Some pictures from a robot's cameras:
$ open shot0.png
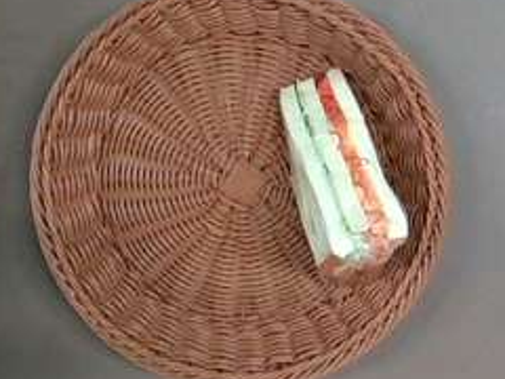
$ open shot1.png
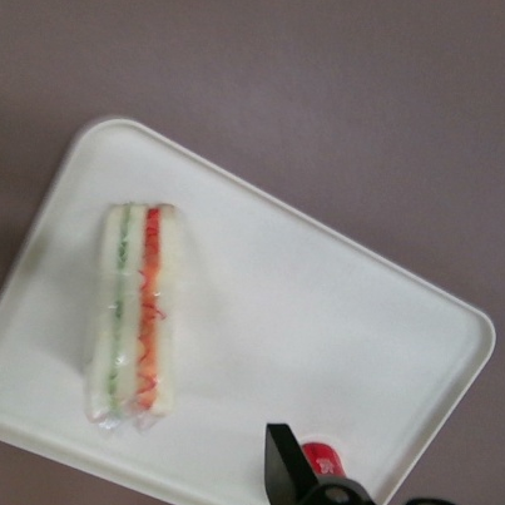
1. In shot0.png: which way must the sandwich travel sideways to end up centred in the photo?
Left.
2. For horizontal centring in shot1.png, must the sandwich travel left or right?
Right.
